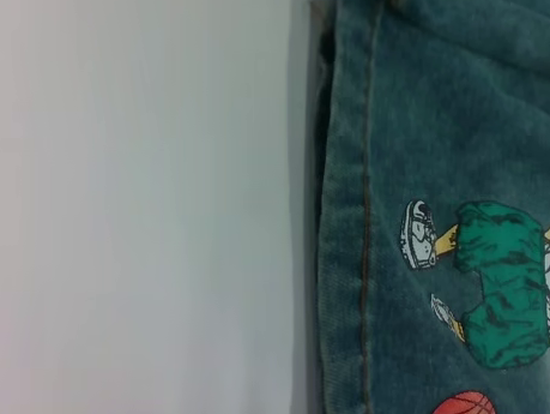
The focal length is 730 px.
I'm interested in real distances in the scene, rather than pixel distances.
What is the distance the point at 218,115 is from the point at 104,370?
7.4 cm

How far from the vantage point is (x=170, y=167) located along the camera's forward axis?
0.193 metres

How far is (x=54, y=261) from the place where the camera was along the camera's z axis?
0.562 ft

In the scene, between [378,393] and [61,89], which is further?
[378,393]

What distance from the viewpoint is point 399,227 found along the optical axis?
238 mm

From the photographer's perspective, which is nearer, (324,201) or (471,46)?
(324,201)

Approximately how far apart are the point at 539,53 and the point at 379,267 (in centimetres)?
11.5

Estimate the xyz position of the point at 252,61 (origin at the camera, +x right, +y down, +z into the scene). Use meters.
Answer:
(-0.007, -0.042, 0.213)

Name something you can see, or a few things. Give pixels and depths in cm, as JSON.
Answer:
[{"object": "hem", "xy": [348, 269], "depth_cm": 21.9}]

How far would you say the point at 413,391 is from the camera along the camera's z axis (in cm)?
22.6

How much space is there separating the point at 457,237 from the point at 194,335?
0.108m

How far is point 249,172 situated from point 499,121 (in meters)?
0.105

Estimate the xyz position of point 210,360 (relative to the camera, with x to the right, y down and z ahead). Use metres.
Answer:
(-0.017, 0.040, 0.192)

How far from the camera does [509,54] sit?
26.9 cm

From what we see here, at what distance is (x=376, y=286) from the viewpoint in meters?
0.222

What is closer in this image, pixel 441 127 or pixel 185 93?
pixel 185 93

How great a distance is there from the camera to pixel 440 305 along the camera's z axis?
0.804 feet

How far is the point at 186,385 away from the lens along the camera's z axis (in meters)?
0.187
